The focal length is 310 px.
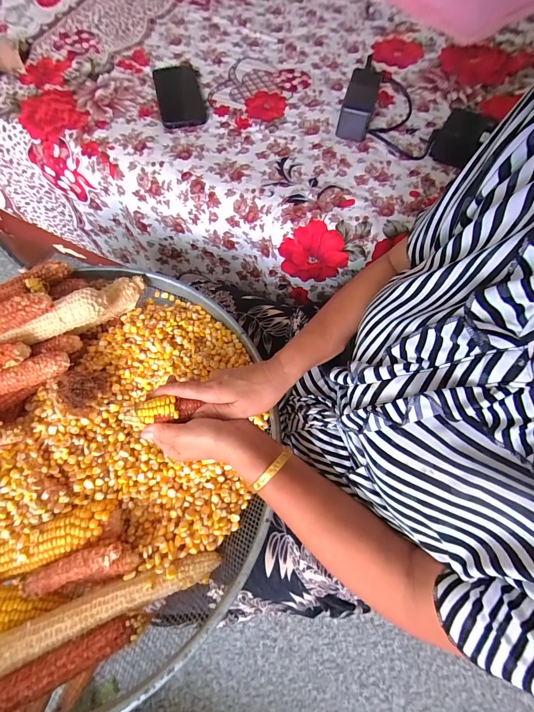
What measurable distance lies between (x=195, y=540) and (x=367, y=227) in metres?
0.474

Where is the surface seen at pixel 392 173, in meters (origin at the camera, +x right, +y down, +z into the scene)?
(0.206, -0.298, 0.514)

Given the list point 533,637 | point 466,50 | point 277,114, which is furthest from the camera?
point 466,50

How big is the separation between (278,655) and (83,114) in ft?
3.479

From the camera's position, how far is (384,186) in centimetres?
49.9

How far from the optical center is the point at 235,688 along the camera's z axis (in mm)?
607

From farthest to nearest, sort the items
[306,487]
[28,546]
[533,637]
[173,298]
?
[173,298]
[28,546]
[306,487]
[533,637]

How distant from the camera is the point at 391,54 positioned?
64.0 centimetres

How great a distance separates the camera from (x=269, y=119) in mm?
554

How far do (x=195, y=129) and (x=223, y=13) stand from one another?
0.352 m

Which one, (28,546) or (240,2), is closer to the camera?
(28,546)

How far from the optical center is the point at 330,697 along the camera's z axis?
23.74 inches

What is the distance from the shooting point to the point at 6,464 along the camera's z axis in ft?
1.244

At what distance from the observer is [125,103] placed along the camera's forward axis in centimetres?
54.3

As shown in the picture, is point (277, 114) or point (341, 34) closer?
point (277, 114)

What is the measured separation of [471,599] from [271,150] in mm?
615

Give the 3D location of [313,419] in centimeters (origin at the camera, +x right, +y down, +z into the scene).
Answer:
(5.2, 7.1, 35.0)

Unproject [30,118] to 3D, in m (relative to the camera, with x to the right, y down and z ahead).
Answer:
(-0.389, -0.392, 0.516)

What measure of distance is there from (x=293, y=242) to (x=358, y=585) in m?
0.437

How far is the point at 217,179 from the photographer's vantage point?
49.5 cm

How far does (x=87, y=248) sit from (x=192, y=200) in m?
0.368

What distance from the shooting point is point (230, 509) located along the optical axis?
0.376 m

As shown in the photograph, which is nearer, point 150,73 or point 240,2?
point 150,73
